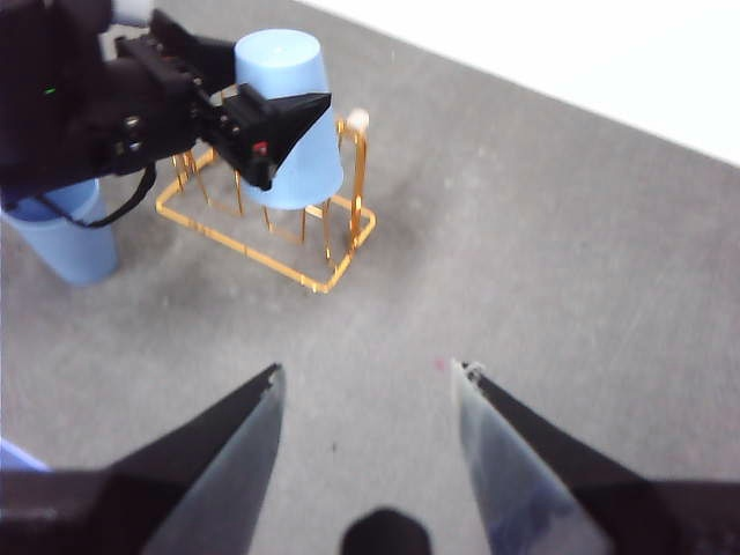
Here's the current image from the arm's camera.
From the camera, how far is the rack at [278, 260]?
56.5 centimetres
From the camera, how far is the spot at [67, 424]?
44.0 centimetres
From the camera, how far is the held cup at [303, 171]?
40.5 centimetres
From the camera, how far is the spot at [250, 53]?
34.3 centimetres
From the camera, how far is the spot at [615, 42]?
71.8 centimetres
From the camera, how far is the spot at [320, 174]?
41.9 centimetres
